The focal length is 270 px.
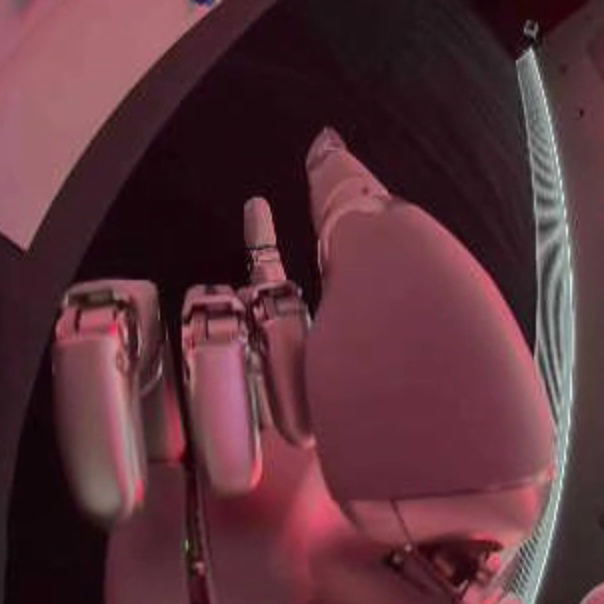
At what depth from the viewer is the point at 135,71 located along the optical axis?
0.18 m

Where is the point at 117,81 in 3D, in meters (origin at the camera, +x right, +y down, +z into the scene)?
(-0.162, -0.141, 0.169)

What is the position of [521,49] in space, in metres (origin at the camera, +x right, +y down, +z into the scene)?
(2.093, -1.920, 1.561)

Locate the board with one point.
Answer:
[3, 3]

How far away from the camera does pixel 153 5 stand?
147 mm

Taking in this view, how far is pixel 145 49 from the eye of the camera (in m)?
0.18

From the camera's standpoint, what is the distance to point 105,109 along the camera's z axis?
17.5 centimetres

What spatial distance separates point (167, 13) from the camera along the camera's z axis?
168 mm

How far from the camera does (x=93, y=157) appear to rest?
203 millimetres

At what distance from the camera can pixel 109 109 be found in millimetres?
180

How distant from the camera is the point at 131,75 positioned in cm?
18.1
